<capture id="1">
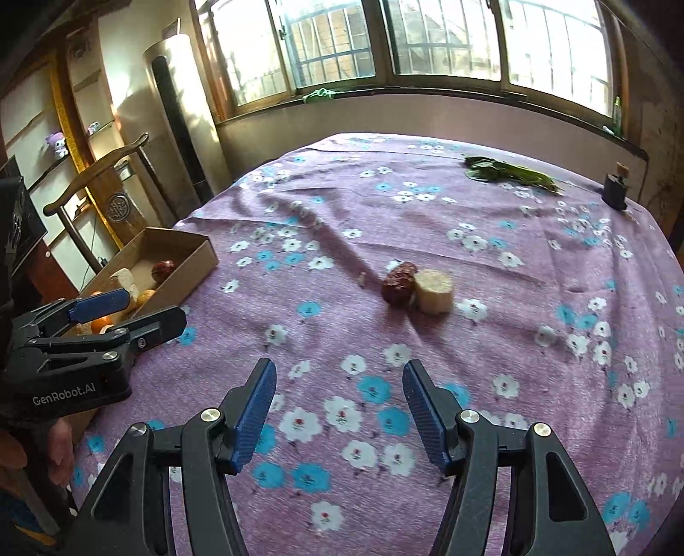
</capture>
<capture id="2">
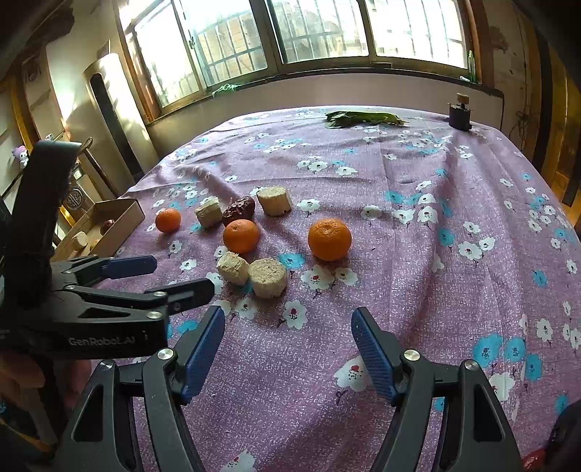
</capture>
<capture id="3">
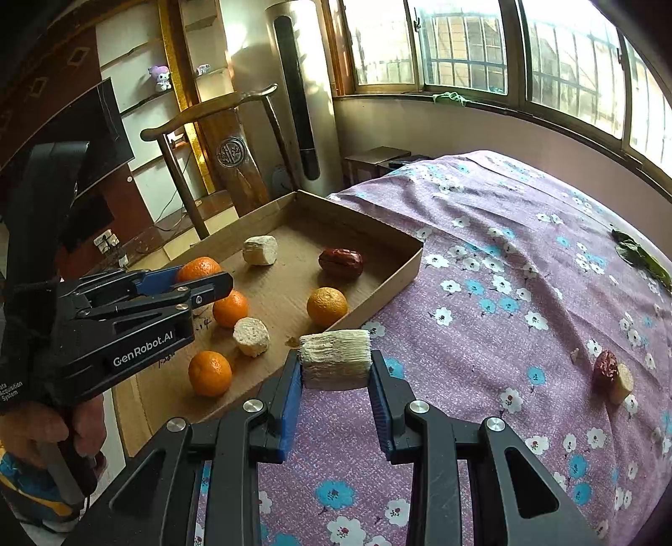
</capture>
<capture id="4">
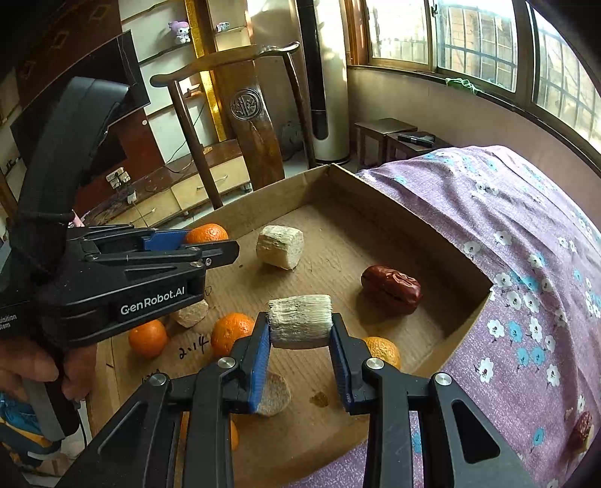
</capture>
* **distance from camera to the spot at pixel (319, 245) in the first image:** 295mm.
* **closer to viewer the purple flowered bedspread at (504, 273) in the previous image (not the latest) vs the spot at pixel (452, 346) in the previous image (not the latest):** The spot at pixel (452, 346) in the previous image (not the latest).
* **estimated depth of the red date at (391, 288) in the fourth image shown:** 150mm.
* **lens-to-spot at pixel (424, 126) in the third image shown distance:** 1255mm.
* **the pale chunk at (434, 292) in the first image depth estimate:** 188mm.
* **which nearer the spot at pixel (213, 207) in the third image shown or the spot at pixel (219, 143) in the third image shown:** The spot at pixel (219, 143) in the third image shown.
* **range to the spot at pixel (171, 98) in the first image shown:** 1125mm.
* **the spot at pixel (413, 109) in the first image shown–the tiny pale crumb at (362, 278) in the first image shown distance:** 1207mm.
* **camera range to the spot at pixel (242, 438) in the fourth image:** 113mm.
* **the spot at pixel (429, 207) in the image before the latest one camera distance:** 350mm.
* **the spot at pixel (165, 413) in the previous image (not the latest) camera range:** 170mm.
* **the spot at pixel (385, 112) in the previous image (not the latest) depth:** 1400mm.
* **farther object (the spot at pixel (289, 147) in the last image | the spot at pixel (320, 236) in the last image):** The spot at pixel (289, 147) in the last image.
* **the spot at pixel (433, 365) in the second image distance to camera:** 62mm.
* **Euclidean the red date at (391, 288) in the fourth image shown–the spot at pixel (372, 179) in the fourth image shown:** 185mm.
